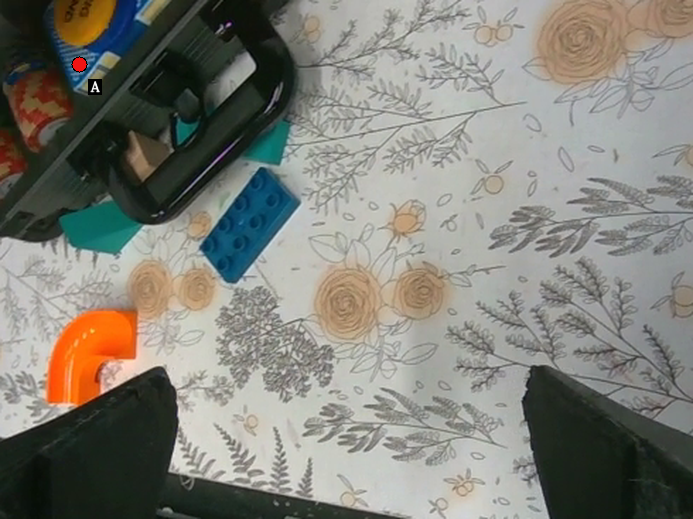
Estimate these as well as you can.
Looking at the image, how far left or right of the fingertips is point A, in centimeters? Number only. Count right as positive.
-15.8
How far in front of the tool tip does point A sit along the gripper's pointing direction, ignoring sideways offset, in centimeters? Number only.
25.0
